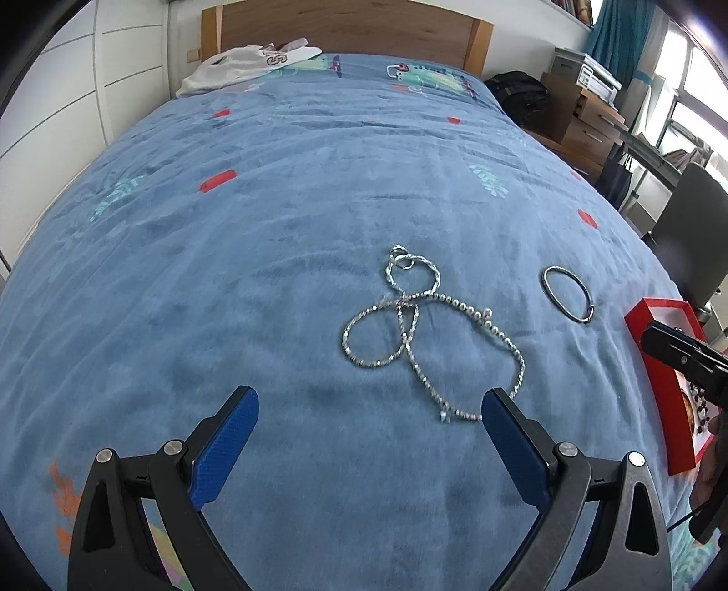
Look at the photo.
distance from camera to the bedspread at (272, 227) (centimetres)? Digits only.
22

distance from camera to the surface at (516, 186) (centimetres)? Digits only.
36

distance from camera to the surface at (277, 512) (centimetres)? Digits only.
11

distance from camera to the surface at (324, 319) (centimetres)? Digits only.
17

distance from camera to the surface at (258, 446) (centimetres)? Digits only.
13

